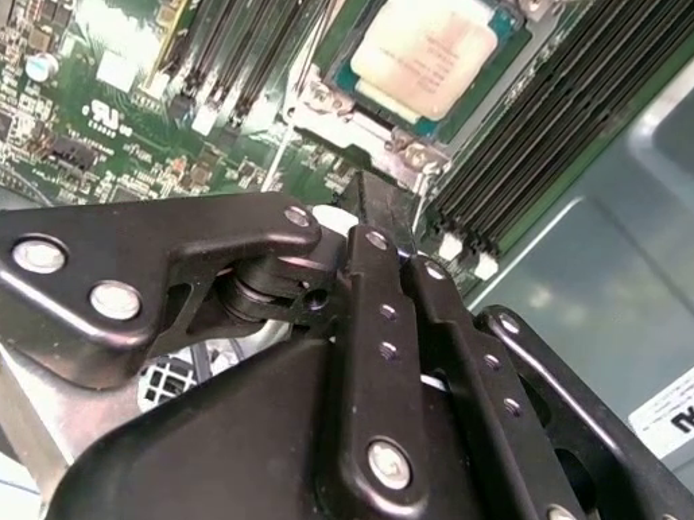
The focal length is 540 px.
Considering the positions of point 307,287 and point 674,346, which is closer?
point 307,287

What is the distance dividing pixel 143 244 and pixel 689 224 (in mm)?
174

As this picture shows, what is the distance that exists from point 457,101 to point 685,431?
133 millimetres

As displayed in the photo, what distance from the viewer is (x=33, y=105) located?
0.679ft

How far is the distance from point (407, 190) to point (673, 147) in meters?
0.102

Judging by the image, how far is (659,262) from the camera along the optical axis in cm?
18.2

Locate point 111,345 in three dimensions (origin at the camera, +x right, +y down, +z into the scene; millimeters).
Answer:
(-29, 10, 65)

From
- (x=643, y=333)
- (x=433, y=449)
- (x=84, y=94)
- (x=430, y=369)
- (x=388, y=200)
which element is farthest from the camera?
(x=84, y=94)

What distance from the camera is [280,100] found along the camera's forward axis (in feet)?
0.685

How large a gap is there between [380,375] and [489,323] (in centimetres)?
5.1

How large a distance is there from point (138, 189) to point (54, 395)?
0.588 ft

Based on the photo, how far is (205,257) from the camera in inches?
3.60

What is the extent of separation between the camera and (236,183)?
0.230 m

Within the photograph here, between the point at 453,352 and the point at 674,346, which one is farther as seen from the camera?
the point at 674,346

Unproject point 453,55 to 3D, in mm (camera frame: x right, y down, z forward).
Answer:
(39, -74, 194)

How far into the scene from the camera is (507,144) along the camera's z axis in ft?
0.727

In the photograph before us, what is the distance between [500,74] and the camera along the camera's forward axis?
0.675ft

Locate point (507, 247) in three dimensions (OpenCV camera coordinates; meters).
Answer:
(0.074, -0.006, 0.250)

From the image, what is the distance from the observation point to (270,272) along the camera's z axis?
0.353 ft

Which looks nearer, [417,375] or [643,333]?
[417,375]

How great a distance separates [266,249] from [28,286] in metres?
0.046

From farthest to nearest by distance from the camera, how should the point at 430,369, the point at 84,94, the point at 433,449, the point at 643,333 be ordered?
the point at 84,94 > the point at 643,333 > the point at 430,369 > the point at 433,449

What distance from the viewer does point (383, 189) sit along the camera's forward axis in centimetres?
15.8
